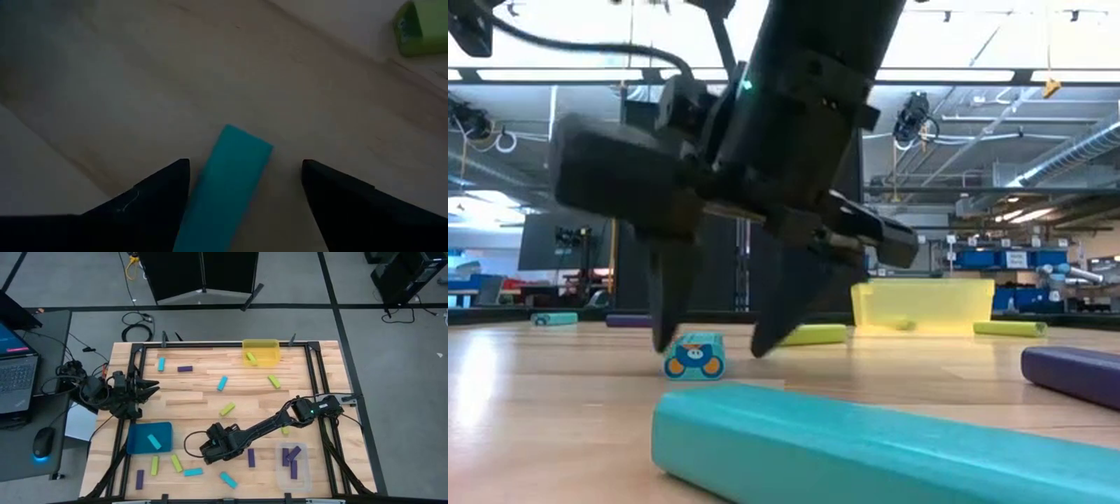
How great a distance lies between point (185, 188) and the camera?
0.315 ft

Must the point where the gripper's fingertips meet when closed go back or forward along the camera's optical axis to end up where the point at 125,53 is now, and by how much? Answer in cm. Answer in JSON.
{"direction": "forward", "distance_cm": 2.1}

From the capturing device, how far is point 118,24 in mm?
134

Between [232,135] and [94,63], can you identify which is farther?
[94,63]

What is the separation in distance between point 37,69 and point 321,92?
16.2 cm

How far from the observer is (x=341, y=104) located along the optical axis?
0.114 metres

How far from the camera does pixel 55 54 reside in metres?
0.134

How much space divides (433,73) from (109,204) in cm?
15.2

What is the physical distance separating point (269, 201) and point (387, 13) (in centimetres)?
11.6

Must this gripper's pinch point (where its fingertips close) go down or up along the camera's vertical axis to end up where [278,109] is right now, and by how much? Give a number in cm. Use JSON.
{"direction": "up", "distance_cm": 2.8}

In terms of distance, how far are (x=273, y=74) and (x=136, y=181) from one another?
0.296 feet

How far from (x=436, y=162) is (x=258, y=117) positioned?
3.36 inches

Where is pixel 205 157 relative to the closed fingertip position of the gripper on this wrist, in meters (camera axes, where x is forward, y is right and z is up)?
(0.006, -0.021, 0.003)

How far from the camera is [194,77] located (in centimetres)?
12.3

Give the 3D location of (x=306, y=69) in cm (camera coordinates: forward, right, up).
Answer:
(11.8, 4.2, 3.0)

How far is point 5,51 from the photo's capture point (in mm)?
137

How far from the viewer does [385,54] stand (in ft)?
0.379

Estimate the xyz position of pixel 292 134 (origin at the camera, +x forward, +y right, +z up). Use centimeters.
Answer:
(11.3, 3.3, -0.4)

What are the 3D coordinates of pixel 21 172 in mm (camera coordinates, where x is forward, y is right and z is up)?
(123, -112, -25)

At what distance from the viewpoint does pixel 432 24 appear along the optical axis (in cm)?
10.4

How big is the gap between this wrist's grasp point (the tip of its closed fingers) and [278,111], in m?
0.032

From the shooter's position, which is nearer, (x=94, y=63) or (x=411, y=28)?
(x=411, y=28)

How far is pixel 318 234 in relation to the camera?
0.343 ft

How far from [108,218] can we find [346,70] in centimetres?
12.1
